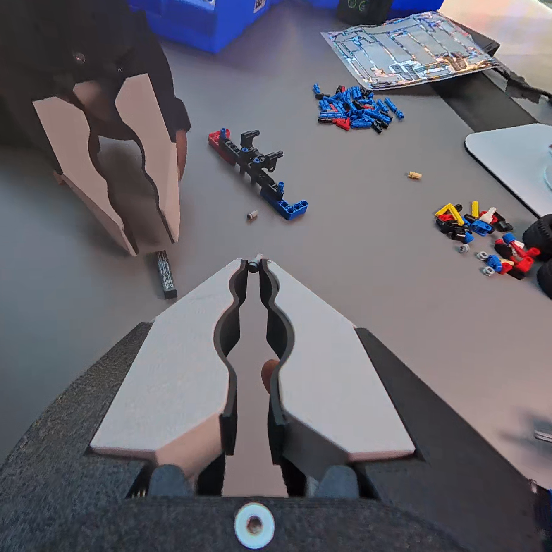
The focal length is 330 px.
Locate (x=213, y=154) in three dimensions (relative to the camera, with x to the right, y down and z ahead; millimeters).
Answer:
(-61, -113, 317)

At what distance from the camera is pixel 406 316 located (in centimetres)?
25.0

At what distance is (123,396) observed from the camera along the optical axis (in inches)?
2.79

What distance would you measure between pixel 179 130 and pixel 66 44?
0.076 meters

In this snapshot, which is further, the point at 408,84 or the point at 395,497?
the point at 408,84

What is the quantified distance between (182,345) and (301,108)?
0.370 meters

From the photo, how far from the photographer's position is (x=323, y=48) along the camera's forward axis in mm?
487

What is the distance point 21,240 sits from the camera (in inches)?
8.86

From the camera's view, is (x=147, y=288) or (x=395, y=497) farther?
(x=147, y=288)

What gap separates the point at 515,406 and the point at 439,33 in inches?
20.42

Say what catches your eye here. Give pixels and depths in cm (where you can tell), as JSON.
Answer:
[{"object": "instruction sheet", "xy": [409, 48], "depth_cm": 48.5}, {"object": "small grey pin", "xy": [255, 264]}, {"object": "loose pin", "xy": [252, 215], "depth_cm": 27.2}]

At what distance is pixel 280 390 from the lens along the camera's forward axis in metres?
0.075

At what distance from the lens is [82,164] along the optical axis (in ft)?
0.656

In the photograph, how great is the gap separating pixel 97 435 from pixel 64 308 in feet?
0.568

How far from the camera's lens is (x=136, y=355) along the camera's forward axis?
82 mm

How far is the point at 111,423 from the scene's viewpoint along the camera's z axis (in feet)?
0.213

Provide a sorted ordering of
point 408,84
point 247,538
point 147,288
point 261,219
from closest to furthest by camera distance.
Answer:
point 247,538
point 147,288
point 261,219
point 408,84

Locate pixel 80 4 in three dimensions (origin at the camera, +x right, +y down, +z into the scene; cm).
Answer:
(-10.8, -14.8, 18.5)
